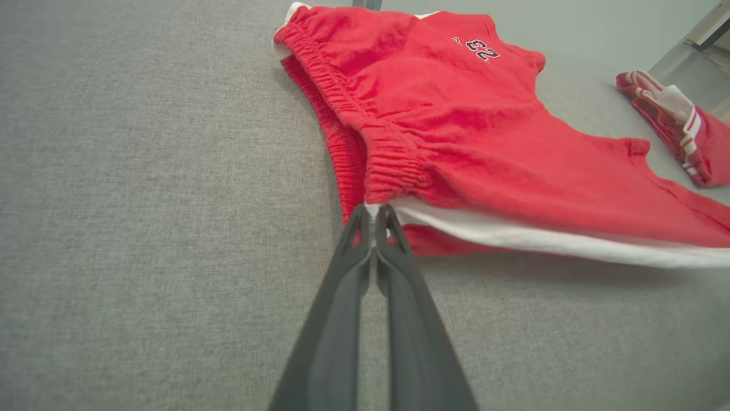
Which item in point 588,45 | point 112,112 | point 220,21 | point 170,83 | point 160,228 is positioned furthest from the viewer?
point 588,45

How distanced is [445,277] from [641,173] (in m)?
0.256

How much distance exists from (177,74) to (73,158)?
0.088 metres

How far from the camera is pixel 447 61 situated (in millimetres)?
270

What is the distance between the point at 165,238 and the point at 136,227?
0.052ft

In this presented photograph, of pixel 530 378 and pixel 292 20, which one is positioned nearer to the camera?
pixel 530 378

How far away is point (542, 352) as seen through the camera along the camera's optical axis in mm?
158

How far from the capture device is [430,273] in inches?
6.38

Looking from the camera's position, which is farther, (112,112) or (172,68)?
(172,68)

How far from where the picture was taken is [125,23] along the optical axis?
0.219 metres

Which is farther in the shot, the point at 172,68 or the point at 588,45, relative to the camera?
the point at 588,45

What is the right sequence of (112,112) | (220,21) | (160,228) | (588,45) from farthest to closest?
(588,45)
(220,21)
(112,112)
(160,228)

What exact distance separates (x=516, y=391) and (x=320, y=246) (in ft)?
0.433

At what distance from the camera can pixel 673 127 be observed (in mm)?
331

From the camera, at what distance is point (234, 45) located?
230mm

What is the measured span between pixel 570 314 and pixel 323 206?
6.70 inches

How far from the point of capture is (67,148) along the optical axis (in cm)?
14.8

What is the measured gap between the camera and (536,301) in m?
0.171

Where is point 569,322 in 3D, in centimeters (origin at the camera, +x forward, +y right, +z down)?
(17.0, 12.8, 8.1)

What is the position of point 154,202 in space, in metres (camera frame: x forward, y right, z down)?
(0.144, -0.113, 0.004)

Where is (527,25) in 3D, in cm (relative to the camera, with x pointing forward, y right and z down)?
(71.9, 42.6, -44.8)

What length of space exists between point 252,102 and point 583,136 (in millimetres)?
309

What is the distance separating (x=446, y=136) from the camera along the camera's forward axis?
0.188 metres
